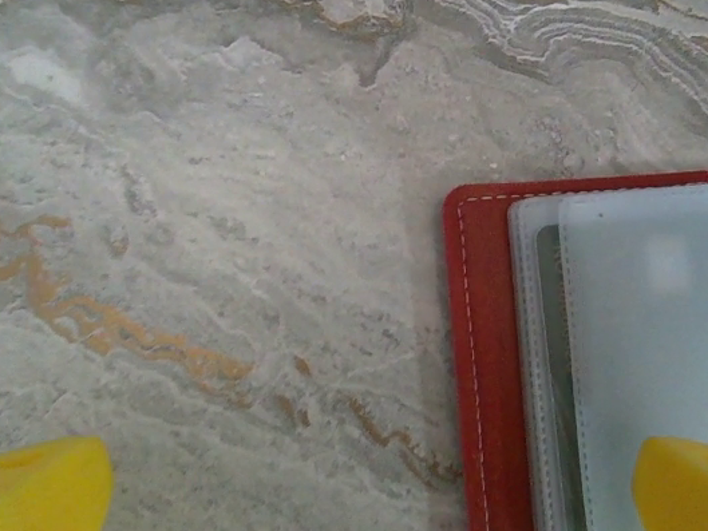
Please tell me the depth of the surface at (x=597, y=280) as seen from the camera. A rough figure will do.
106 mm
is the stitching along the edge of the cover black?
no, it's pale
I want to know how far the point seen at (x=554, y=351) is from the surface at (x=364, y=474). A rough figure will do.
47 mm
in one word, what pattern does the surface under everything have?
marbled
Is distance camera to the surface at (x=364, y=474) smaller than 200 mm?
yep
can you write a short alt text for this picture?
a red stitched holder with clear plastic sleeves lies on a grey marbled surface, between two yellow gripper tips.
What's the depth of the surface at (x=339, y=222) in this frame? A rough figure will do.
113 mm
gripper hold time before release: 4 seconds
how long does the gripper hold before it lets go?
4 seconds
